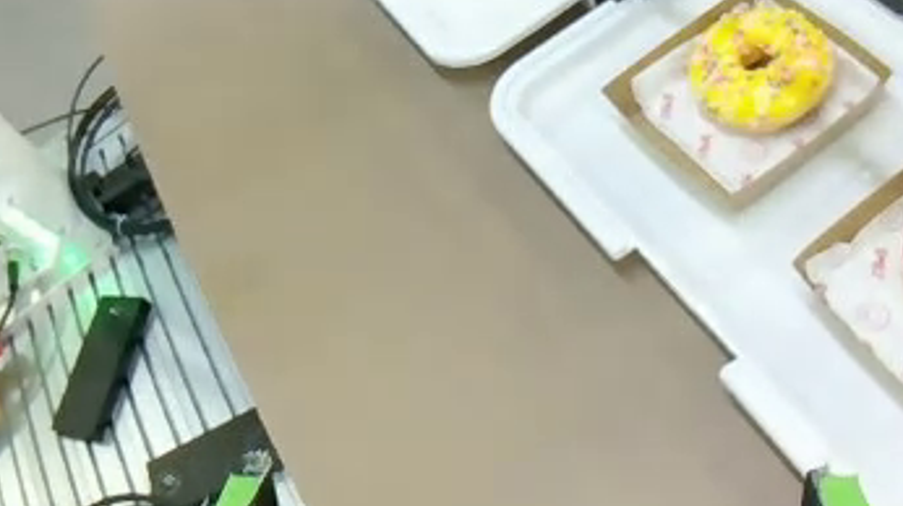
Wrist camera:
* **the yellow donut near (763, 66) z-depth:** 58.9 centimetres
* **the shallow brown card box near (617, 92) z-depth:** 61.7 centimetres
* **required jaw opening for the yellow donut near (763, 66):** 9.3 centimetres
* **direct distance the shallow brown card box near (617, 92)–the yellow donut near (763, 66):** 9.8 centimetres
